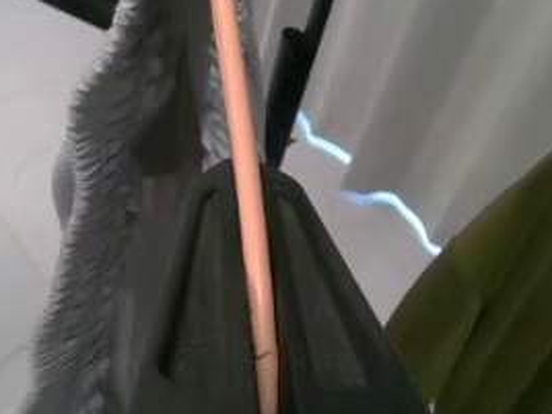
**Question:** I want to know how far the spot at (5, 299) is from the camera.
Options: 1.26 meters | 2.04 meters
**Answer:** 1.26 meters

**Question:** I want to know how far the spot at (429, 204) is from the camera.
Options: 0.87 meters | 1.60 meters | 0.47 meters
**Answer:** 1.60 meters

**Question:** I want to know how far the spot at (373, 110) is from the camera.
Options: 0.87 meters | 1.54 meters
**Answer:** 1.54 meters

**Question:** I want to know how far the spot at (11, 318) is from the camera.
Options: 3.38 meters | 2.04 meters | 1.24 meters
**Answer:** 1.24 meters

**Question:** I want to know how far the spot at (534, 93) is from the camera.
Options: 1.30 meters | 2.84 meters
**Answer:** 1.30 meters

